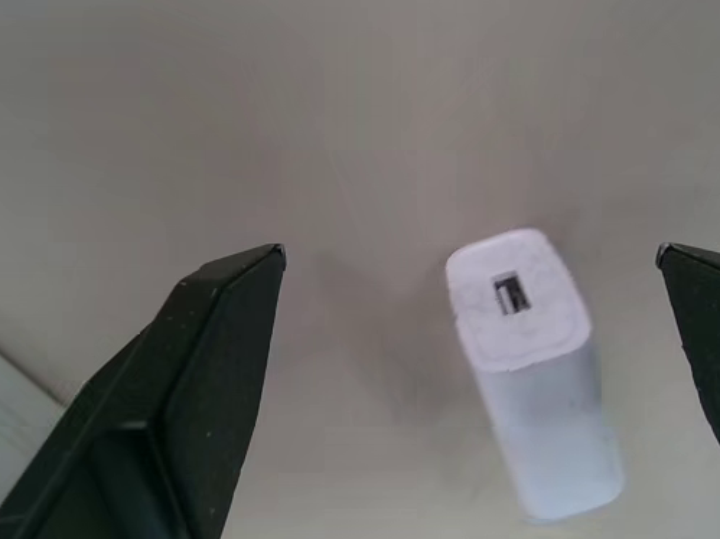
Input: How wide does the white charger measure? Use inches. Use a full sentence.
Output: For the white charger, the width is 0.8 inches.
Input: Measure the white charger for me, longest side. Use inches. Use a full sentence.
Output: The estimated length of the white charger is 2.3 inches.
